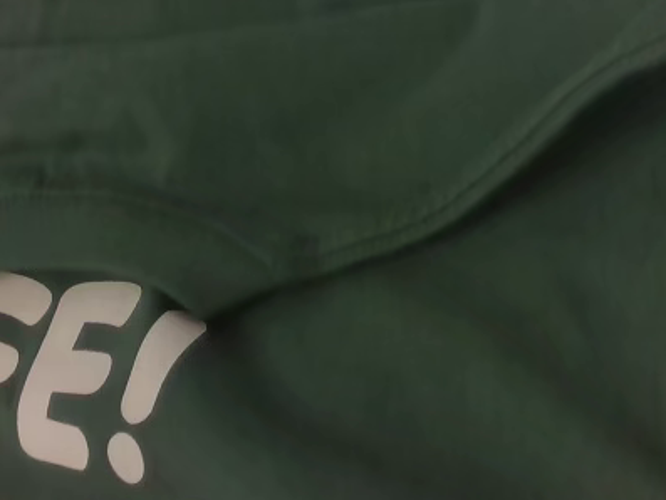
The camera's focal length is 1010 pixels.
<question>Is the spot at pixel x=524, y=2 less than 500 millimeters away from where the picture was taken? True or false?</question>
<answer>True.</answer>
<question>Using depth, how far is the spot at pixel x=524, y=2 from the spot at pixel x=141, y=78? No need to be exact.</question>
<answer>~124 millimeters.</answer>
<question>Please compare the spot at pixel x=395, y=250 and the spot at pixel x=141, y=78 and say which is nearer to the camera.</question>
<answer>The spot at pixel x=395, y=250.</answer>
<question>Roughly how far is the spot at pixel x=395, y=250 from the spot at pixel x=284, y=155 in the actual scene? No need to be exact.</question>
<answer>~48 millimeters.</answer>
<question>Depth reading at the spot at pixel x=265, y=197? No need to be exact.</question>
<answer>~290 millimeters.</answer>
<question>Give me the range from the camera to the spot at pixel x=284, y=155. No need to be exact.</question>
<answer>~293 millimeters.</answer>
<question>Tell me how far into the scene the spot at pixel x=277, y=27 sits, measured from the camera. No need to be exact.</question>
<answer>~310 millimeters.</answer>
